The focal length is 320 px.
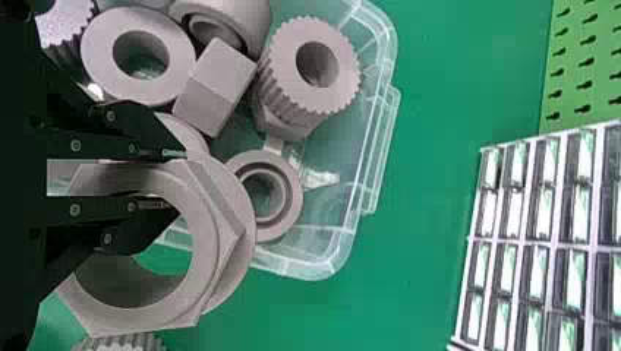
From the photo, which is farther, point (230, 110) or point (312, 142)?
point (312, 142)

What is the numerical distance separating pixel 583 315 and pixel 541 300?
0.05 meters

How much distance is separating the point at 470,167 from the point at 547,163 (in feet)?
0.40

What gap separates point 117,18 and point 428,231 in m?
0.48

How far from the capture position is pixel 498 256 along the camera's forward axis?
468 mm

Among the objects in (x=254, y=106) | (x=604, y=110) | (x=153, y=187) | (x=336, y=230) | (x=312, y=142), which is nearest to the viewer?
(x=153, y=187)

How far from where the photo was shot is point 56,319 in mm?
307

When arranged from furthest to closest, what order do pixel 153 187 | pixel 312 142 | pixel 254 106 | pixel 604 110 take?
pixel 604 110, pixel 312 142, pixel 254 106, pixel 153 187

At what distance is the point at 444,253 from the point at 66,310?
49.9 cm

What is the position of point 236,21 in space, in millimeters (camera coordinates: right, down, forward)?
(-72, -150, 300)

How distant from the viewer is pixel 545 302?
39.1 cm

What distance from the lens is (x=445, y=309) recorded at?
49.8 centimetres

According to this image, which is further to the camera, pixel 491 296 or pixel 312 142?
pixel 491 296

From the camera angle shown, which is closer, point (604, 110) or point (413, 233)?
point (413, 233)

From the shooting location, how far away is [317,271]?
0.27 meters

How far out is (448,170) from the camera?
0.53 meters

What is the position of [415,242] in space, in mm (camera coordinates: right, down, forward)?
(160, 99, 488)

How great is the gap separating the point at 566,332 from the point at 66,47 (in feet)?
1.97

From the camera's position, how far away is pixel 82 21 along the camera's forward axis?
0.943ft

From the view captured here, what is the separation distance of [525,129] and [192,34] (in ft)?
2.04

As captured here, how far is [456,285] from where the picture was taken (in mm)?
512

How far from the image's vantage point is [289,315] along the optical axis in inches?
15.63

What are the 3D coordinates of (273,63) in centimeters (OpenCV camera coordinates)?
(-3.8, -11.2, 30.6)
